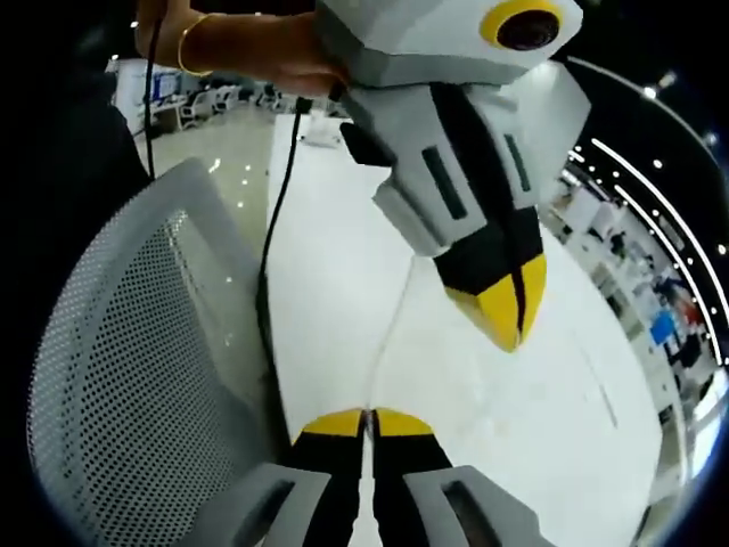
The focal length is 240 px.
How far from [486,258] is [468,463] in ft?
0.721

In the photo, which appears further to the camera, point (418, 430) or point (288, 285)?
point (288, 285)

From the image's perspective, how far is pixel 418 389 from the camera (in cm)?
23.2

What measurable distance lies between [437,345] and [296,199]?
342mm

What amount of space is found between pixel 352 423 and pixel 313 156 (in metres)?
0.680

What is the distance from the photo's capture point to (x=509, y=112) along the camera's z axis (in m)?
0.069

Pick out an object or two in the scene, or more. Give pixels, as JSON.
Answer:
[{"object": "black cable", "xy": [271, 227]}, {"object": "thin gold bangle", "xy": [204, 73]}]

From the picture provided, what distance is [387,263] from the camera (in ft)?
1.162

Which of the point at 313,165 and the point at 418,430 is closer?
the point at 418,430

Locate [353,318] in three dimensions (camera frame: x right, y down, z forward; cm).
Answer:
(-1.3, 3.3, 27.0)

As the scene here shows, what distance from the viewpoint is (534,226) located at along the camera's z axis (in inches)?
3.44

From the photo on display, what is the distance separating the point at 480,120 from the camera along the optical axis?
7.1cm

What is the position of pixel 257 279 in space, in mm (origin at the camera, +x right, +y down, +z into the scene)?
(-130, -12, 274)

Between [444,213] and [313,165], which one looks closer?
[444,213]

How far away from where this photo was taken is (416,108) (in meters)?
0.063

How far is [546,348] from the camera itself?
33.1 centimetres

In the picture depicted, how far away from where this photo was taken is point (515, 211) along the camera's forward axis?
8.4 centimetres

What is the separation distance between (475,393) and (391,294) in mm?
165
